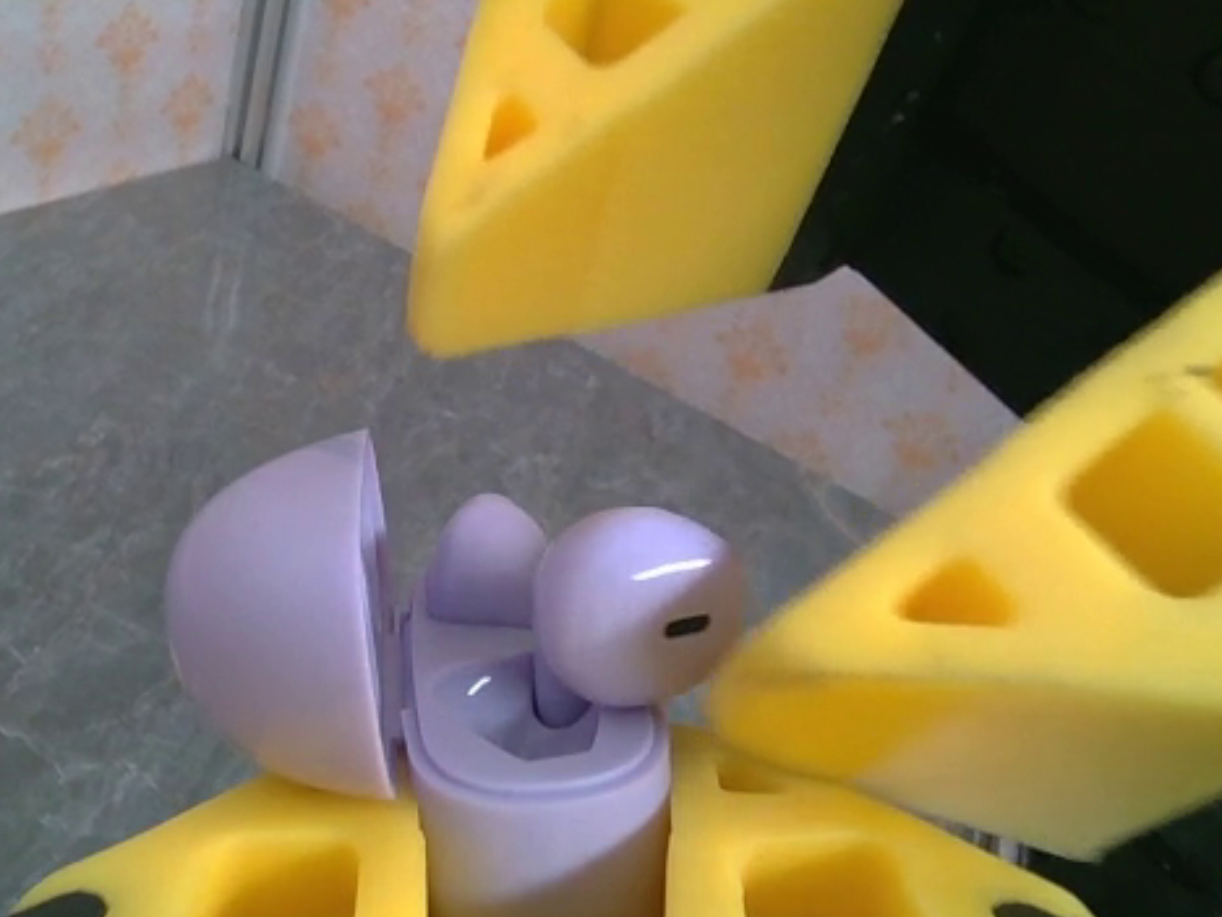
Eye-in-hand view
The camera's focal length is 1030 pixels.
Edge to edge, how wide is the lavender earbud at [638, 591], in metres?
0.016 m.
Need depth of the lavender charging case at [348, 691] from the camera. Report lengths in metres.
0.068 m.
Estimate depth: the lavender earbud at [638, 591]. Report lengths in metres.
0.075 m.
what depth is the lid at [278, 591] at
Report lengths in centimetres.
7.1 cm.
